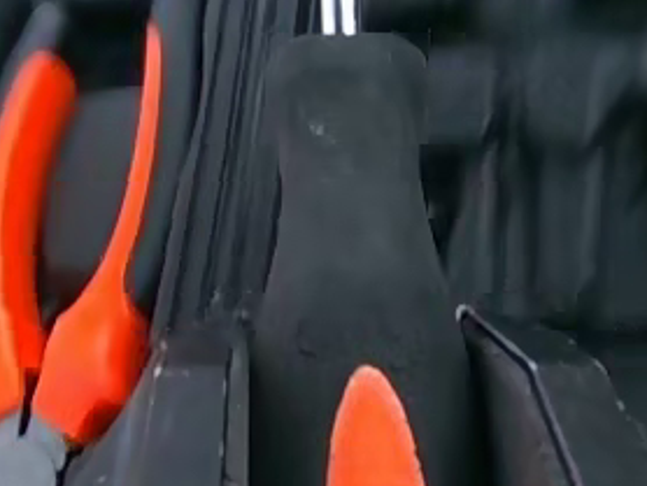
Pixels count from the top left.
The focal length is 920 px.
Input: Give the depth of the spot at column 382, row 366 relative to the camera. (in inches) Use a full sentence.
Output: The camera sees the spot at column 382, row 366 at a depth of 3.2 in.
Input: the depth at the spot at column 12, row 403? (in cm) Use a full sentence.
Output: The camera is separated from the spot at column 12, row 403 by 16.0 cm.
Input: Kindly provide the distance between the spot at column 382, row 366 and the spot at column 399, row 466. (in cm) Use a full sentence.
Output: The vector from the spot at column 382, row 366 to the spot at column 399, row 466 has a length of 1.0 cm.
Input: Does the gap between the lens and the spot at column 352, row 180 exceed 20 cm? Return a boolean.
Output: False
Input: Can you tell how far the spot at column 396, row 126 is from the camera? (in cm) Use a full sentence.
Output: The distance from the camera to the spot at column 396, row 126 is 9.6 cm.
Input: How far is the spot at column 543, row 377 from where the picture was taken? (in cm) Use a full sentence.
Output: The spot at column 543, row 377 is at a depth of 7.6 cm.
